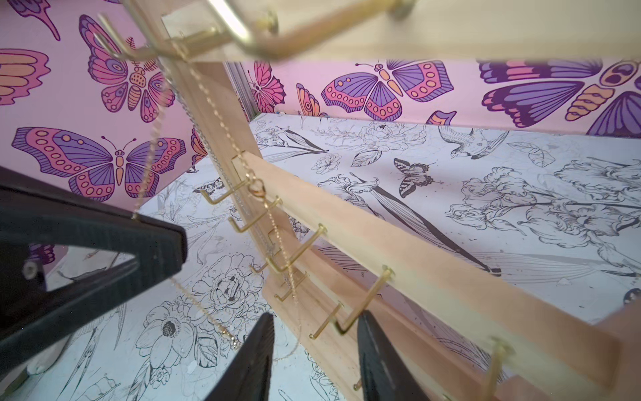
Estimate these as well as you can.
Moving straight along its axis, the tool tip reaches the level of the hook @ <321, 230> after 0.046 m.
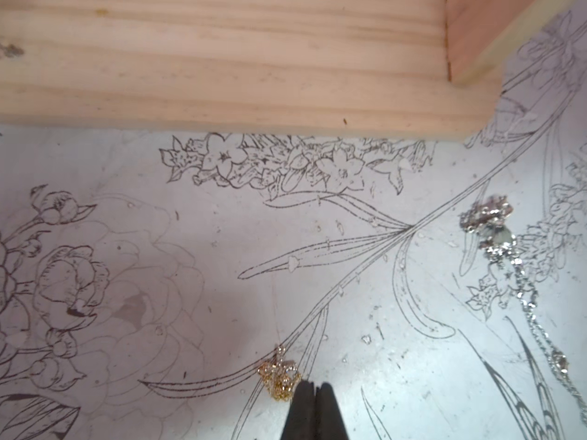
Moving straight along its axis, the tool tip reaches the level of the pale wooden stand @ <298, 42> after 0.090 m.
